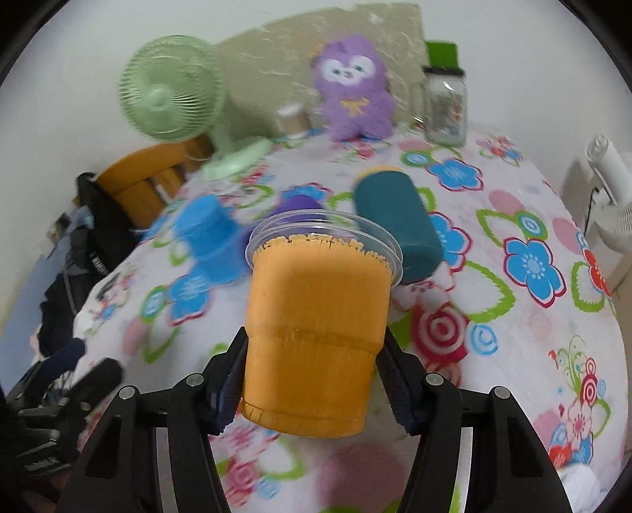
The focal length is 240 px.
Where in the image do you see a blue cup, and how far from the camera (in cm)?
[209, 236], 20.5 cm
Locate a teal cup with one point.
[397, 225]
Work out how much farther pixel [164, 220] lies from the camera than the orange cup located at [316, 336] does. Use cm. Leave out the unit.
32.4
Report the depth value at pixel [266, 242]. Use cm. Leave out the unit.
9.3
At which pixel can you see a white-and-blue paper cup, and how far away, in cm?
Not in the image.
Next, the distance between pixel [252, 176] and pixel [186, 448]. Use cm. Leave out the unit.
42.7
